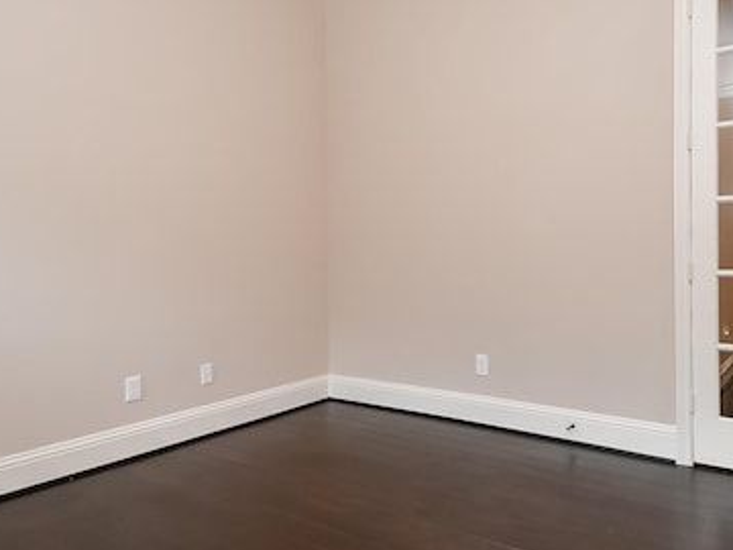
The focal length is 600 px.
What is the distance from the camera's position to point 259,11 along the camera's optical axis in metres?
3.83

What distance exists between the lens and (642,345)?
3007mm

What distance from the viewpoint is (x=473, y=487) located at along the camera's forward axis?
271cm

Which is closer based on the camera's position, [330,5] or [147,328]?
[147,328]

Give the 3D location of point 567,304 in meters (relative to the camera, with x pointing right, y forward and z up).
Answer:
(1.12, 3.26, -0.16)

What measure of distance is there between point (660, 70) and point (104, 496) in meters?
3.31

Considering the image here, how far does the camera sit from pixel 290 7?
4038 millimetres

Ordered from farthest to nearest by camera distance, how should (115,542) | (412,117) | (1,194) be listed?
(412,117) > (1,194) > (115,542)

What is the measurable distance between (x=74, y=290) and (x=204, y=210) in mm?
866

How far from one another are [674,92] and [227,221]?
2565 millimetres

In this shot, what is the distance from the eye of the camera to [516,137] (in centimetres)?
342

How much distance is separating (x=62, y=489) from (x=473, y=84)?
120 inches

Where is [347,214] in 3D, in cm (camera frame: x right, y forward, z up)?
(-13, 426, 43)

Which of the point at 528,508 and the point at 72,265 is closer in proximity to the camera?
the point at 528,508

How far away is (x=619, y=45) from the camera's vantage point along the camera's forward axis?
3.02m

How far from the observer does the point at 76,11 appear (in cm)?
292

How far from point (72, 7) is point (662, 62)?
2.90 m

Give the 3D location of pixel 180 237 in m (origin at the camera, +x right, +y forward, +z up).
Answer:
(-1.04, 3.41, 0.22)

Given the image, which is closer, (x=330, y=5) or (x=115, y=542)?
(x=115, y=542)

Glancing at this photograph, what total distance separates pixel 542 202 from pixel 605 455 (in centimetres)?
139

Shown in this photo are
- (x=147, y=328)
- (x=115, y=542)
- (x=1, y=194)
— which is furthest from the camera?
(x=147, y=328)

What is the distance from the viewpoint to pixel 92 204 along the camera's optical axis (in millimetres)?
3021

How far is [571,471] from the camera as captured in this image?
286cm
